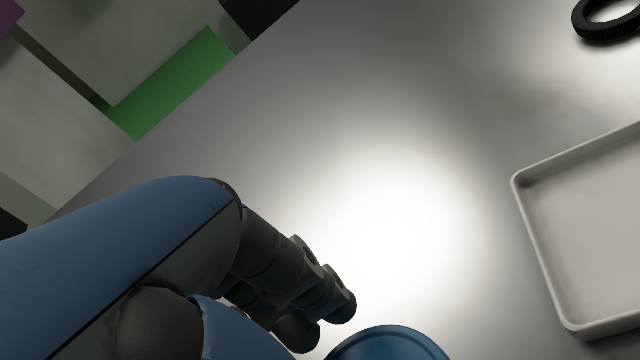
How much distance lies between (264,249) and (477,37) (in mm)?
413

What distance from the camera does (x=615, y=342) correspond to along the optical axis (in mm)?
281

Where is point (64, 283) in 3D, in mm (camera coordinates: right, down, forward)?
(-49, 20, 98)

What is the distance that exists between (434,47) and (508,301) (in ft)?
1.10

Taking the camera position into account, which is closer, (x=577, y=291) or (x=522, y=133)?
(x=577, y=291)

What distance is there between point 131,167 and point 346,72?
0.47m

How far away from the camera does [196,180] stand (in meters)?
0.18

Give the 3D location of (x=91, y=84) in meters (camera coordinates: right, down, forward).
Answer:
(-2.050, -0.857, 4.623)

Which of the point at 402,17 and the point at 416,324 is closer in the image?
the point at 416,324

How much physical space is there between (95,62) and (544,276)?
15.929ft

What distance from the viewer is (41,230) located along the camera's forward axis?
0.11 m

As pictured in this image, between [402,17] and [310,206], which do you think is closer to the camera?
[310,206]

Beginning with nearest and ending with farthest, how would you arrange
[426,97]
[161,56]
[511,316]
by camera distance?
[511,316], [426,97], [161,56]

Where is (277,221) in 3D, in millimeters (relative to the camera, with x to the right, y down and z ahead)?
(-45, 44, 545)

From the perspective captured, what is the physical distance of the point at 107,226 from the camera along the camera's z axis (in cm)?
12.4

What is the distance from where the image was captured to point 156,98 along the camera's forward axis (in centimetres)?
413.2

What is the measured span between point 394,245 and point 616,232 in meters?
0.16

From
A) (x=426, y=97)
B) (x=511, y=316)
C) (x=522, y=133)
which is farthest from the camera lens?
(x=426, y=97)

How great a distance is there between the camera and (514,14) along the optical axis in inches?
20.75

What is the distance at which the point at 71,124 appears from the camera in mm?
2852

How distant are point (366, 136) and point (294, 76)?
9.76 inches

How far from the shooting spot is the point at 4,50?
2783mm

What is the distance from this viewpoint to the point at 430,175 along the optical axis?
0.45 m
